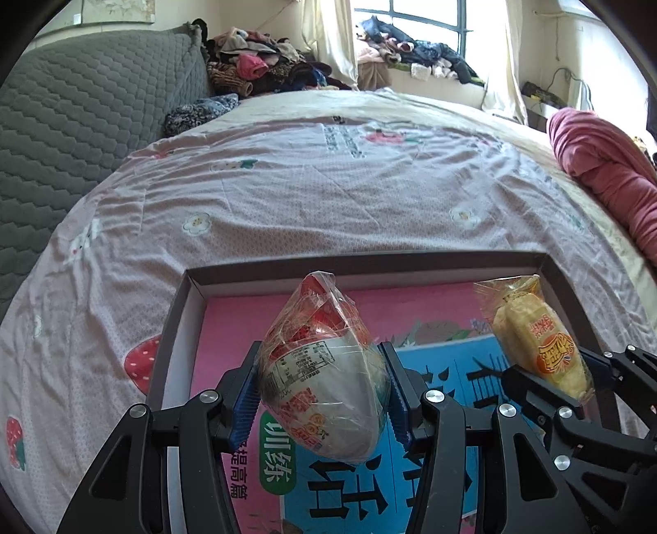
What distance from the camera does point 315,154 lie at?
0.345 meters

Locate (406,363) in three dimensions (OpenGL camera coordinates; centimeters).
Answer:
(5.2, -5.3, -15.0)

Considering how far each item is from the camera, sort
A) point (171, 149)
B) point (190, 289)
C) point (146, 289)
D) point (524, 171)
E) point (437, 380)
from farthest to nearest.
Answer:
1. point (171, 149)
2. point (524, 171)
3. point (146, 289)
4. point (190, 289)
5. point (437, 380)

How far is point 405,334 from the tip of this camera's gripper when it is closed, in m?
0.064

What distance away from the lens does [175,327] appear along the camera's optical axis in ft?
0.477

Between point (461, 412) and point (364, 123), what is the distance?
1.873 ft

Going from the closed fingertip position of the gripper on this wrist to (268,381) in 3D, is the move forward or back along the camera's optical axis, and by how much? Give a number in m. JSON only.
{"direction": "back", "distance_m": 0.043}

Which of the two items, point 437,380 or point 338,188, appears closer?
point 437,380

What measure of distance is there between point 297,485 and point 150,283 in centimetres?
20.5

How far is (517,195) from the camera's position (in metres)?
0.260

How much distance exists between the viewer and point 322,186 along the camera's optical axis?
276mm

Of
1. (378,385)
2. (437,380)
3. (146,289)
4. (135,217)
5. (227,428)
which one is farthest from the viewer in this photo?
(135,217)

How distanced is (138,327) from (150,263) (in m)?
0.073

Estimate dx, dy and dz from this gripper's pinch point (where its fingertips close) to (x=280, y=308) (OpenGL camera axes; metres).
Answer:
(-0.032, 0.015, -0.048)

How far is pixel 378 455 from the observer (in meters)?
0.115

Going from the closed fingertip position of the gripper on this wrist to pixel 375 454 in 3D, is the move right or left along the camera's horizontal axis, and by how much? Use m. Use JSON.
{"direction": "right", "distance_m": 0.028}

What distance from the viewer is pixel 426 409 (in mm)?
69

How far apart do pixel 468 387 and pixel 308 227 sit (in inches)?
7.37

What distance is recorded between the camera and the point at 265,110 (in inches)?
28.99

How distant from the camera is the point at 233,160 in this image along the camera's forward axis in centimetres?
34.5

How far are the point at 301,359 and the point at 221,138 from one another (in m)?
0.533

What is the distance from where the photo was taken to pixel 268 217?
242 mm

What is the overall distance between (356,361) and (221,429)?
0.164 ft

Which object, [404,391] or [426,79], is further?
[426,79]

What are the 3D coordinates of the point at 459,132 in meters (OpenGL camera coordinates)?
(0.337, 0.371, -0.491)

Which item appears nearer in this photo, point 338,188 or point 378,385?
point 378,385

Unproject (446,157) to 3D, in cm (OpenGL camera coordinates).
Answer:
(20.3, 20.6, -35.2)
